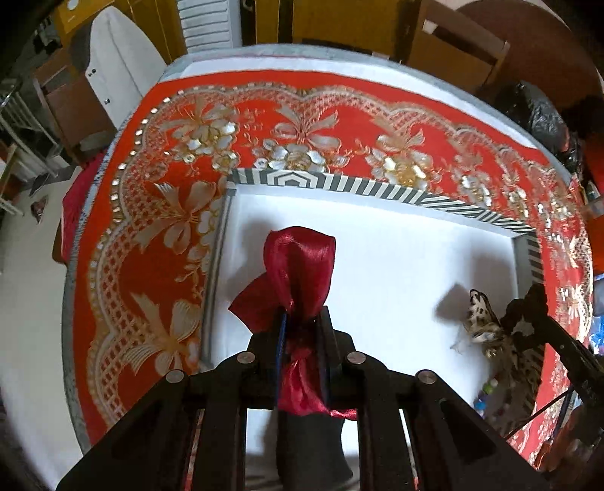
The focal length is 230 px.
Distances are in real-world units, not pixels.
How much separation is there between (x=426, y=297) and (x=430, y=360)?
5.4cm

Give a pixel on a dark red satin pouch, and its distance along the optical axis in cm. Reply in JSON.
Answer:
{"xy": [298, 268], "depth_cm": 11.7}

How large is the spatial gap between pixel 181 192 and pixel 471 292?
26.8 centimetres

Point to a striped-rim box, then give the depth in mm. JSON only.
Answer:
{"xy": [381, 189], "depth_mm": 161}

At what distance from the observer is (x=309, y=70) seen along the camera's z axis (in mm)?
243

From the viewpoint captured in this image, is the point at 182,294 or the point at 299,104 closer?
the point at 182,294

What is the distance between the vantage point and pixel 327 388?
0.070m

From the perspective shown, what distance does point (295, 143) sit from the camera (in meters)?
0.202

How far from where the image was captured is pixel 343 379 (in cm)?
7.3

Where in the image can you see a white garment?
(117,76)

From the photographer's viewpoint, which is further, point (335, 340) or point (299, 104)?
point (299, 104)

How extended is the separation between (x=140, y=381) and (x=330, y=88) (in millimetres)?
365

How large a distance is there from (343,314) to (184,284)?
0.121 meters

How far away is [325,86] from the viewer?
0.762 feet

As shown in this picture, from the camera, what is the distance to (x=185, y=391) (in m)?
0.062

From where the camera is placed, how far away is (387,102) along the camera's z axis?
0.237 m

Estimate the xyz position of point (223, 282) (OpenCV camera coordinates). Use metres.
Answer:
(-0.057, 0.021, 0.160)

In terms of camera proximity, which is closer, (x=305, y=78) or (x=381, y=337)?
(x=381, y=337)

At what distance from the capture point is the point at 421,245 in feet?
0.595

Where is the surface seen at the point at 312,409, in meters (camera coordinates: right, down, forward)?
(0.006, 0.083, 0.104)
